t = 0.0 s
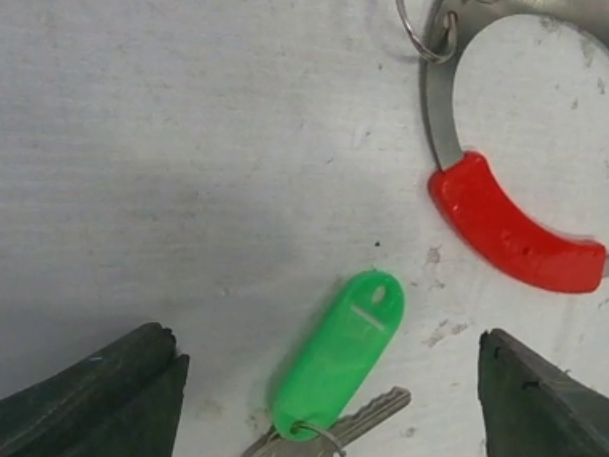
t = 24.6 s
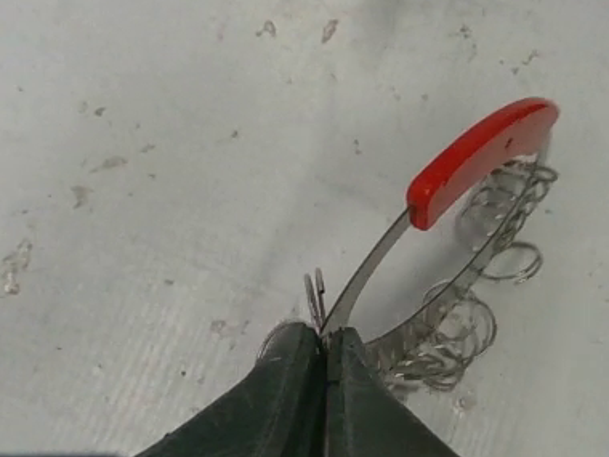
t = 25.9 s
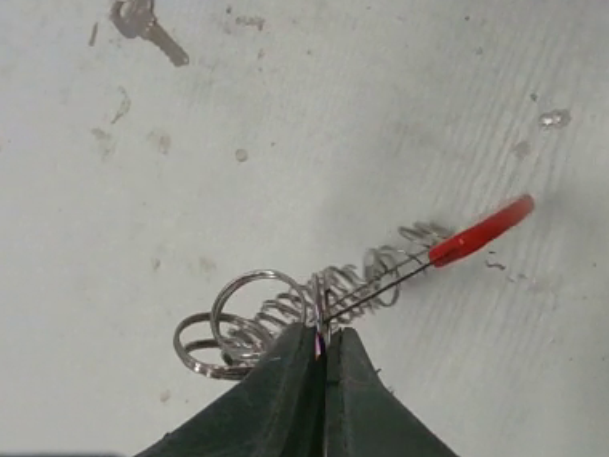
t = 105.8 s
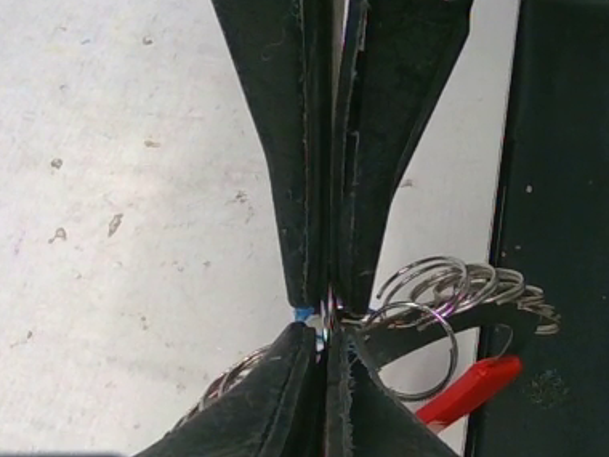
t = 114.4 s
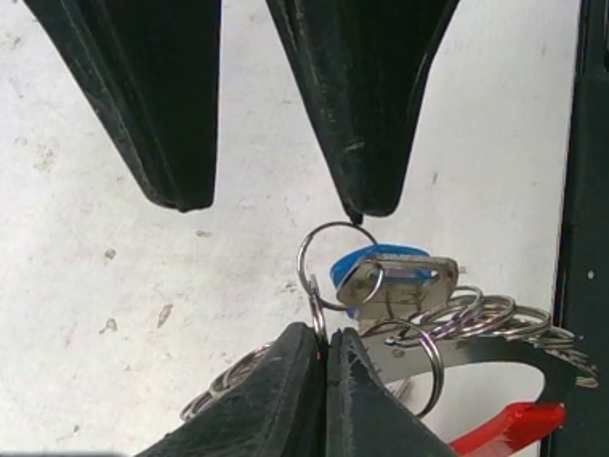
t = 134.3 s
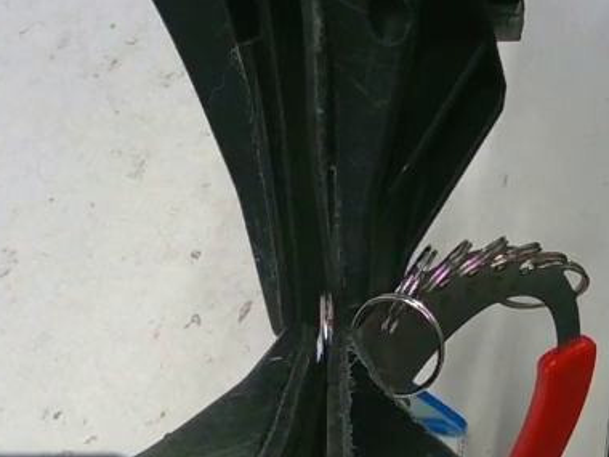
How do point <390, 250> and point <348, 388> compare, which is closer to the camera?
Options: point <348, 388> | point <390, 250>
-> point <348, 388>
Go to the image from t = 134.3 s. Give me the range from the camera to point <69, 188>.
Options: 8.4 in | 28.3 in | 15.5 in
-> 15.5 in
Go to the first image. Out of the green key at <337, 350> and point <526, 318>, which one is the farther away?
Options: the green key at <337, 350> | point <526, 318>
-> point <526, 318>
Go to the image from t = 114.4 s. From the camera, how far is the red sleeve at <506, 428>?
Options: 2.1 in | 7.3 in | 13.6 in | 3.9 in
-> 7.3 in
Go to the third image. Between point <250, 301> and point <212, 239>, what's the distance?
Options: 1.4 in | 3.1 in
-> 1.4 in
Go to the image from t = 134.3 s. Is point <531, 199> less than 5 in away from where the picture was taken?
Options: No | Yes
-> No
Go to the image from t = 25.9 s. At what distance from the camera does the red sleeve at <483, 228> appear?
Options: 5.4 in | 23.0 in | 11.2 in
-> 11.2 in
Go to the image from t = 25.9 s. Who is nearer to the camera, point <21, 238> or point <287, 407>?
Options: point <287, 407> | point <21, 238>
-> point <287, 407>
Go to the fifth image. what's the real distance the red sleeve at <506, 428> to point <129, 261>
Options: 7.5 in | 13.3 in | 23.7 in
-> 7.5 in
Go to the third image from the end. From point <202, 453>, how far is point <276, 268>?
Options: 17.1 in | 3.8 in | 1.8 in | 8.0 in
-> 8.0 in
